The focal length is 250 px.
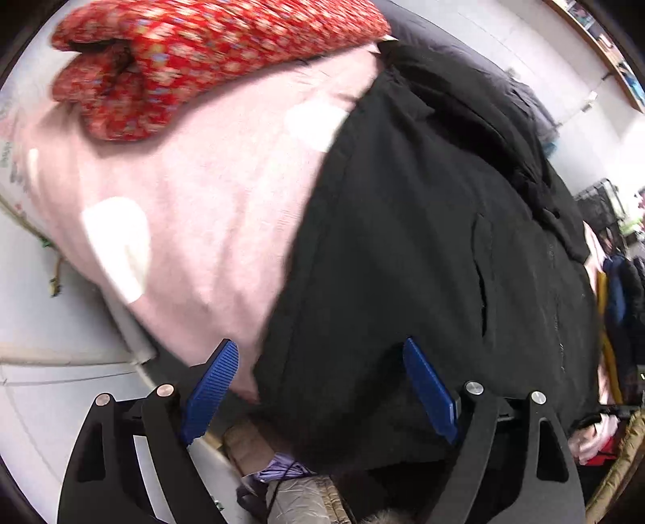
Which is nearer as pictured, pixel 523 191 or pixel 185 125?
pixel 185 125

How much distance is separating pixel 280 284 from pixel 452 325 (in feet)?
0.37

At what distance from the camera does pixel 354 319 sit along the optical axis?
13.5cm

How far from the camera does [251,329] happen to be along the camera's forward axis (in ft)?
0.45

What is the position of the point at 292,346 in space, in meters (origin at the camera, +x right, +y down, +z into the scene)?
(-0.016, 0.042, 0.134)

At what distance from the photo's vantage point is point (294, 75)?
203mm

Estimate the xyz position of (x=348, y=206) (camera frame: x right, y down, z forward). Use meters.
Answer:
(0.018, -0.042, 0.152)

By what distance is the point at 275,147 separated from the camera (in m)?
0.17

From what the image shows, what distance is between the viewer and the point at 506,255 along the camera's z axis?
0.611ft

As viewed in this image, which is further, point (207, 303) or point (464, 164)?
point (464, 164)

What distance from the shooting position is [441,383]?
0.08 metres

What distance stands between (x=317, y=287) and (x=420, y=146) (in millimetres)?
155

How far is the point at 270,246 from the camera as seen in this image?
15.0 centimetres

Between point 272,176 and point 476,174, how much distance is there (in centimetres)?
20.7

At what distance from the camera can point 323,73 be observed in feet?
0.71

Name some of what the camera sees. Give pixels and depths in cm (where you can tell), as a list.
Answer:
- large black jacket (423, 242): 15.3 cm
- pink blanket (210, 210): 14.5 cm
- red floral folded cloth (210, 57)

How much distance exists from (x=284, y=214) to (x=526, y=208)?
304 mm
